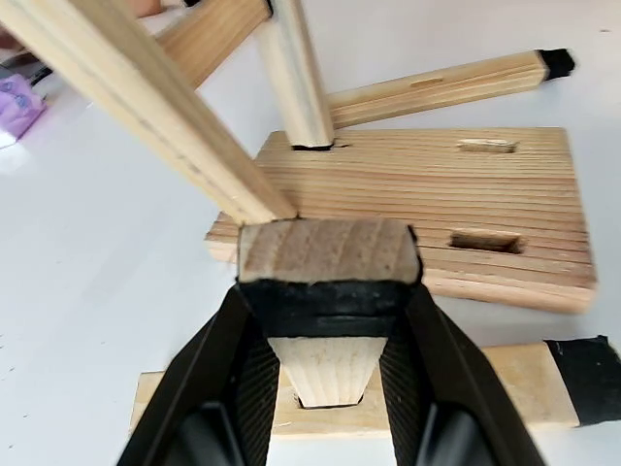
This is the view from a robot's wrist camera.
Quick one: the crossbar seen at 328,249 nearer the lens than the spot at 567,136?
Yes
Depth of the spot at 543,52 from the viewer (mm)? A rough figure will do. Say it as you would aloud.
Two hundred seventy-four millimetres
Roughly how far is the spot at 270,38 from the crossbar seen at 328,249 in the actual scene (mm)? A rough figure will do. Say it as you would aloud.
Two hundred millimetres
what is the distance from camera to the spot at 244,168 minus the distance to the spot at 217,317
In mm, please. A rough figure will do. Say it as you would aloud.
Eighty-seven millimetres
Measure the straight-line distance from the spot at 244,168 to the spot at 217,317. In mm, please. A rough figure will do. Say it as you would aloud.
One hundred six millimetres
How far away from the viewer does the spot at 344,149 sit (mm)? A rough figure will do. Say it as you would aloud.
Two hundred thirty-nine millimetres
Now find how far the spot at 344,149 is from the spot at 590,350. In mm, please. A rough figure will do. Say it as you would aloud.
One hundred ninety-five millimetres
